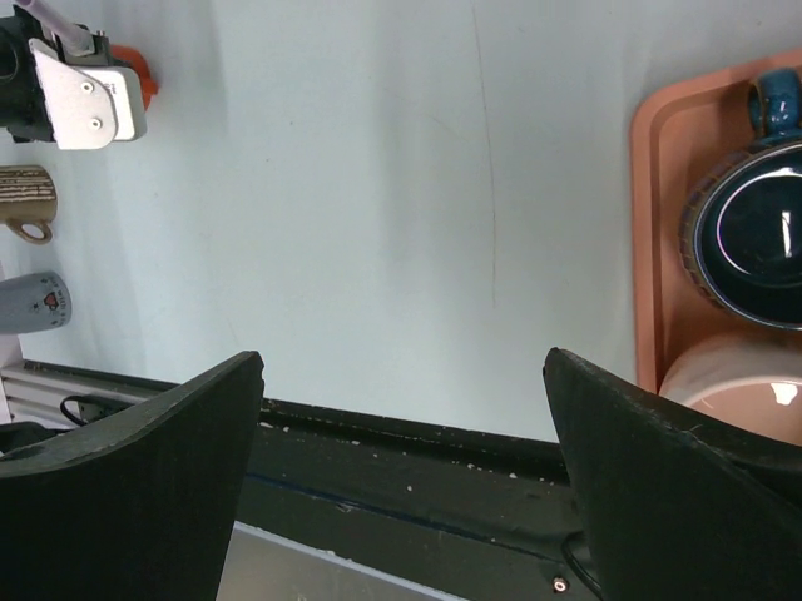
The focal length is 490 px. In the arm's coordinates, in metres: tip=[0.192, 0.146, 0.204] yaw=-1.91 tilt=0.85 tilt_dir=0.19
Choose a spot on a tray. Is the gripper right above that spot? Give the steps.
Tray: at (645, 251)
Spot straight below the gripper: (553, 282)
Offset right in the picture ≈ 0.054 m
Offset up in the picture ≈ 0.024 m
Picture right, in the arm's axes = (cos(yaw), sin(yaw)) = (cos(-1.91), sin(-1.91)) = (-0.333, -0.943)
Picture up, in the arm's axes = (-sin(yaw), cos(yaw)) = (0.943, -0.333)
Move = offset right × picture right + offset up × picture up = 0.054 × (-0.333, -0.943) + 0.024 × (0.943, -0.333) = (0.005, -0.059) m
Goal = tip + move = (0.192, 0.146) + (0.005, -0.059) = (0.197, 0.087) m
Distance to move = √(0.005² + (-0.059)²) = 0.059 m
Lined up (within 0.02 m)? 0.059 ≥ 0.02, so no
